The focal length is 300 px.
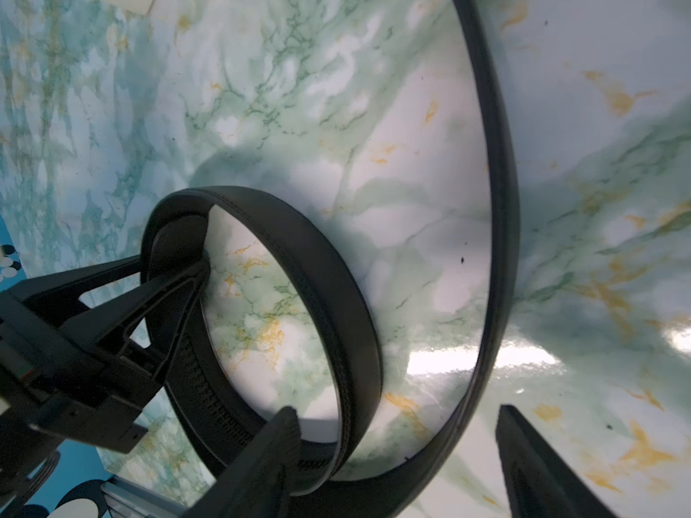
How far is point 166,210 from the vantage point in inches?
7.74

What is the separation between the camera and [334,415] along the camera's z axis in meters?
0.186

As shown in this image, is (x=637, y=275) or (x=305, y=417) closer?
(x=637, y=275)

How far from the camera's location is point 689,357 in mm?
81

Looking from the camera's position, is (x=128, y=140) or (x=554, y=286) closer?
(x=554, y=286)

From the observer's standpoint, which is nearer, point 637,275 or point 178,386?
point 637,275

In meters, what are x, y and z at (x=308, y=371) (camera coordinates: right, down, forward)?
(-0.021, 0.066, 0.192)

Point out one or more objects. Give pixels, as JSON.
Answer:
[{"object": "outer strand", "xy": [496, 178]}]

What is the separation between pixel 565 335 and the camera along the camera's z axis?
10.1cm

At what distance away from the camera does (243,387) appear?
0.782 feet

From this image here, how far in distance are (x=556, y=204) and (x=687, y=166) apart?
35mm

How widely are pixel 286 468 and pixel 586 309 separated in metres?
0.110

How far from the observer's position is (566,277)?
0.320ft

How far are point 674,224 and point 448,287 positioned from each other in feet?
0.249

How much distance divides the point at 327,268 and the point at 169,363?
0.143 metres

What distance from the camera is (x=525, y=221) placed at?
0.335ft

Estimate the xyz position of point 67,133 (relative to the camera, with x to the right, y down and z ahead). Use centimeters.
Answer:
(-25.8, -11.1, 32.0)

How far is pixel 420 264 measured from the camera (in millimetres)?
131
